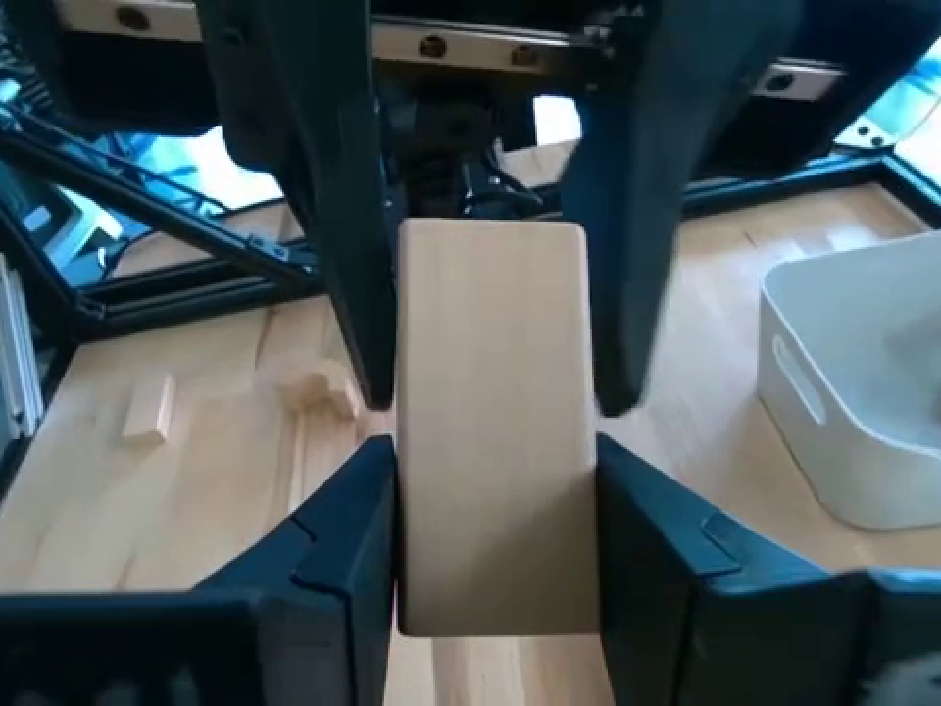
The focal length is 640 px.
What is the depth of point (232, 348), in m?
0.550
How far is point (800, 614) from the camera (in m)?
0.049
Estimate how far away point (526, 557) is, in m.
0.091
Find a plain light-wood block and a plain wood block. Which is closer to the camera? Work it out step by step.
Plain light-wood block: pixel (496, 401), depth ≈ 9.4 cm
Plain wood block: pixel (148, 420), depth ≈ 48.5 cm
Comparison: 9.4 < 48.5
Answer: plain light-wood block
